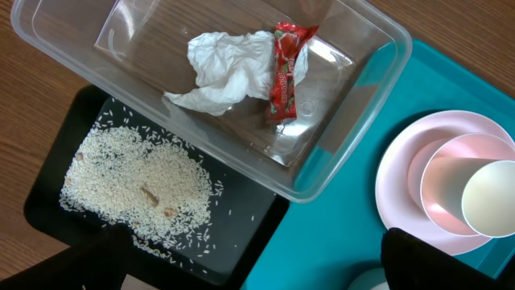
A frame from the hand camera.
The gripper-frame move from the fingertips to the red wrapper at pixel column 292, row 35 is 3.9 centimetres right, 5.5 centimetres up and 25.4 centimetres forward.
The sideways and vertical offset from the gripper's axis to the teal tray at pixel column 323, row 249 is 8.7 centimetres right and 20.9 centimetres down.
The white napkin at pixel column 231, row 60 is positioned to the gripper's left.
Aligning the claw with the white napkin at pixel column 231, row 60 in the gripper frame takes 2.9 centimetres left and 3.2 centimetres up.
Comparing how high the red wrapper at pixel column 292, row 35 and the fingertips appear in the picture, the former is higher.
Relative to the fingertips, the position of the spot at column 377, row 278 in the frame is lower.
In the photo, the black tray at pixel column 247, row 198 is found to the left of the gripper.
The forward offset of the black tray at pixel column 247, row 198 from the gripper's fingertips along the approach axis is 20.6 centimetres.
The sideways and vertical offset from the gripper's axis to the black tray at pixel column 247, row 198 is 1.5 centimetres left and 14.0 centimetres down.
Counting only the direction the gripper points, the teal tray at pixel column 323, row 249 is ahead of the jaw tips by 18.5 centimetres.
